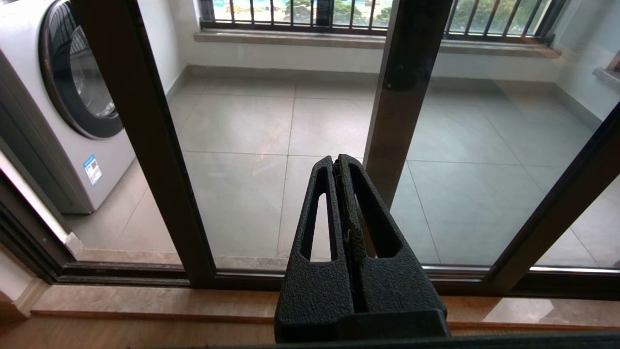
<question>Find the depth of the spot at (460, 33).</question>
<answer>Approximately 17.8 in</answer>
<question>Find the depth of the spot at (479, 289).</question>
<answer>Approximately 36.6 in</answer>
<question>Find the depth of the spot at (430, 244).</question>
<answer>Approximately 33.1 in</answer>
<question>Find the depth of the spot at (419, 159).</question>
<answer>Approximately 24.9 in</answer>
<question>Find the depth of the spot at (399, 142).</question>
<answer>Approximately 23.8 in</answer>
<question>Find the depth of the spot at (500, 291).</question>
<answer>Approximately 36.5 in</answer>
